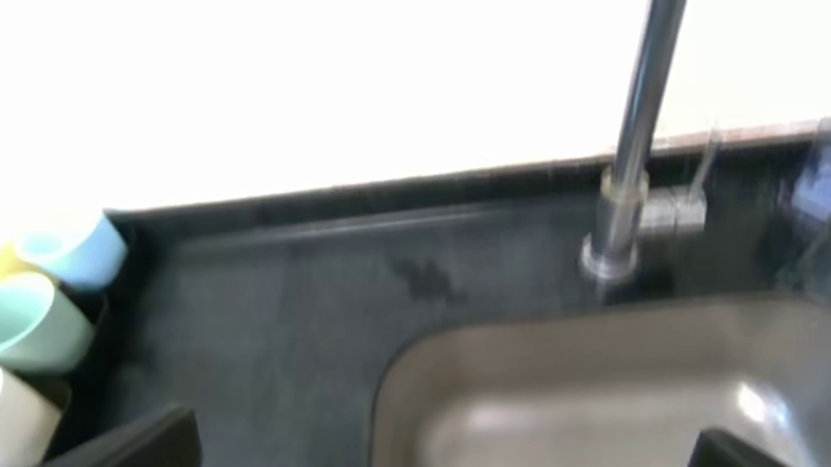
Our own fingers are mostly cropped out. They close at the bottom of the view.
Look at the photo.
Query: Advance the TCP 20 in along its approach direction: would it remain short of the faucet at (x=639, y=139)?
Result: no
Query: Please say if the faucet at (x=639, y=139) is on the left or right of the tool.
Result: Going by the photo, right.
